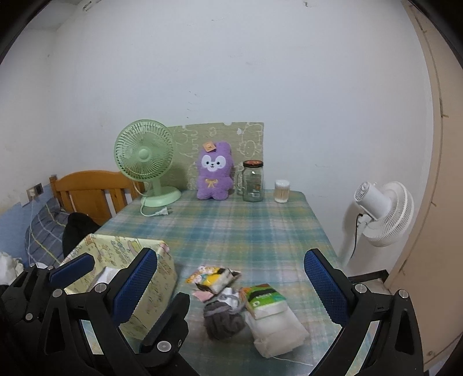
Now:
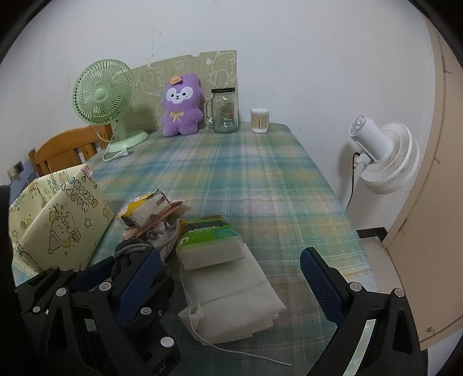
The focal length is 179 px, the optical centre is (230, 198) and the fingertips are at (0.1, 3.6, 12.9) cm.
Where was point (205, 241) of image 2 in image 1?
[269, 303]
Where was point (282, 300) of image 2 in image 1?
[307, 330]
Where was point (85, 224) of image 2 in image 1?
[165, 287]
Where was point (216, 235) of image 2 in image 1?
[274, 299]
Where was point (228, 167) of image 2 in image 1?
[263, 240]
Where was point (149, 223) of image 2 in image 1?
[221, 290]
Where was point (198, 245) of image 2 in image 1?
[265, 306]
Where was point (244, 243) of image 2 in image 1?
[286, 302]
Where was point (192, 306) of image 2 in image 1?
[261, 337]
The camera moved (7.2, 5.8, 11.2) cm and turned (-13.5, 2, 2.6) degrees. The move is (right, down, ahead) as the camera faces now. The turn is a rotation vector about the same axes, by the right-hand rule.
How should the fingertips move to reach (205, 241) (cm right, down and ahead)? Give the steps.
Same point in image 1: (269, 303)
Lens distortion: too large to triangulate
Estimated depth ≈ 13.7 cm
Right of the camera = (x - centre x) × depth / focal length = (205 - 230) × 13.7 / 179 = -1.9 cm
Down from the camera = (y - centre y) × depth / focal length = (241 - 198) × 13.7 / 179 = 3.3 cm
Offset = (right, down, depth) - fingertips = (-1.9, 3.3, 13.7) - (0.1, 3.6, 12.9) = (-2.0, -0.3, 0.8) cm
Between the fingers? maybe
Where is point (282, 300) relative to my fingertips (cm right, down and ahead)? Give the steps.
Same point in image 1: (307, 330)
Lens distortion: too large to triangulate
Estimated depth ≈ 13.9 cm
Right of the camera ≈ 4.8 cm
Down from the camera ≈ 9.2 cm
Offset = (right, down, depth) - fingertips = (4.8, 9.2, 13.9) - (0.1, 3.6, 12.9) = (4.7, 5.6, 1.0) cm
Between the fingers? no
